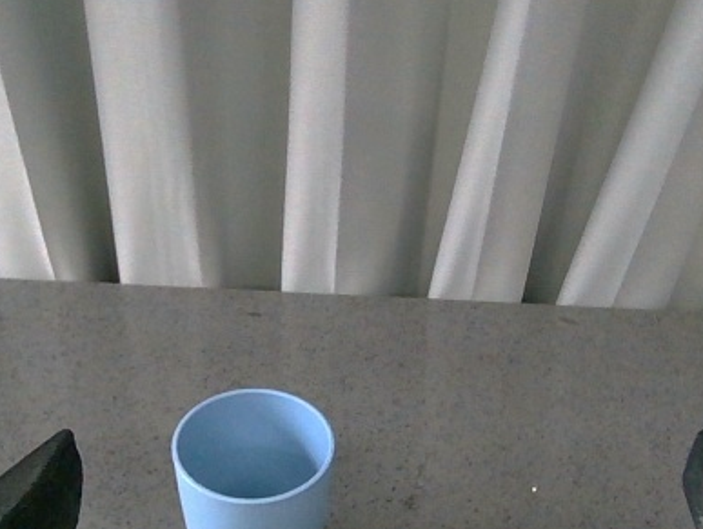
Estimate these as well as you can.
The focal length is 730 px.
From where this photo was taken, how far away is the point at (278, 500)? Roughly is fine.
approximately 313 millimetres
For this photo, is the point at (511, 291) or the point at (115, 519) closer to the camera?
the point at (115, 519)
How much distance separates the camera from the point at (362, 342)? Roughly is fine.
approximately 608 millimetres
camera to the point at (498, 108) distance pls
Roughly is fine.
approximately 556 millimetres
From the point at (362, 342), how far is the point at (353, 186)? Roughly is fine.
approximately 131 millimetres
